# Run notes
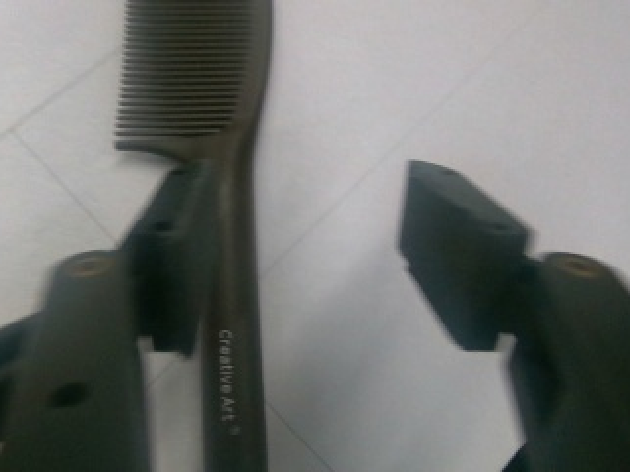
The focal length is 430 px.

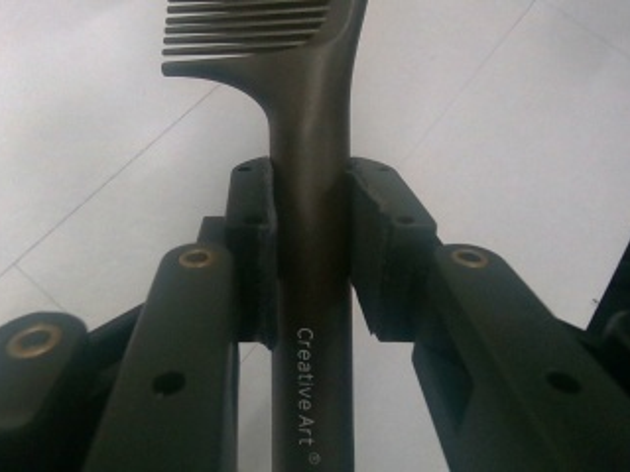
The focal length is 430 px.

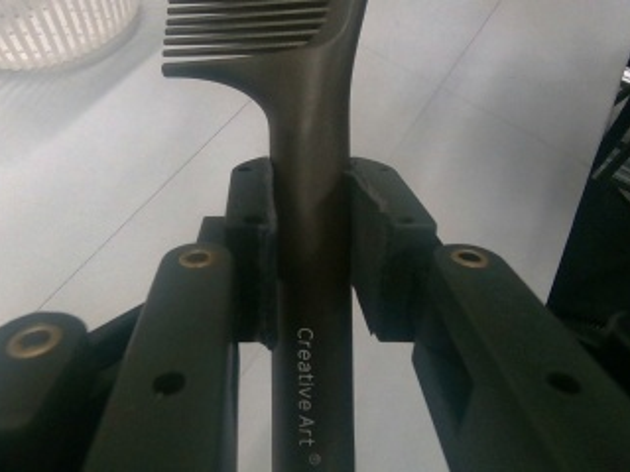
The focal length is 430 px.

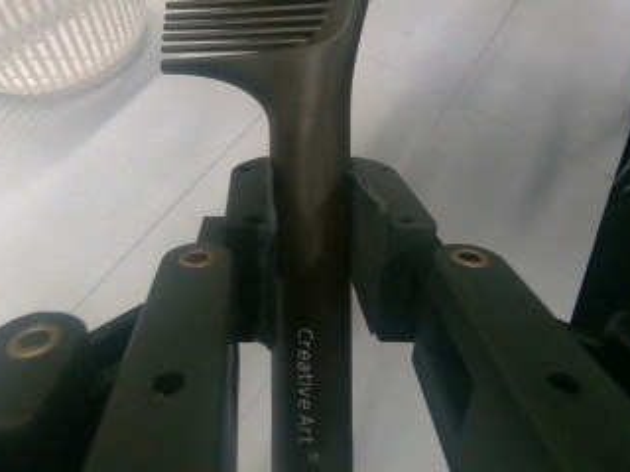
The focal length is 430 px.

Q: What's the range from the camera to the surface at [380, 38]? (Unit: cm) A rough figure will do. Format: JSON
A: {"result_cm": 31}
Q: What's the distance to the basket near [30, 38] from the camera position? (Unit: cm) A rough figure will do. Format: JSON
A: {"result_cm": 21}
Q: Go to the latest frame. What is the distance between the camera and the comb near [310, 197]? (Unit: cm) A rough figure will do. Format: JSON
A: {"result_cm": 10}
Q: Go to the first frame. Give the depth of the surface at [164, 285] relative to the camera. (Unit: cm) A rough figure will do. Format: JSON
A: {"result_cm": 8}
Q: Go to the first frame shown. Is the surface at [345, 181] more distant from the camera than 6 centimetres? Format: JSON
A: {"result": true}
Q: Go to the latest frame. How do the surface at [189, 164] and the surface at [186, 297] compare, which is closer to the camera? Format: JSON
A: {"result": "surface at [186, 297]"}
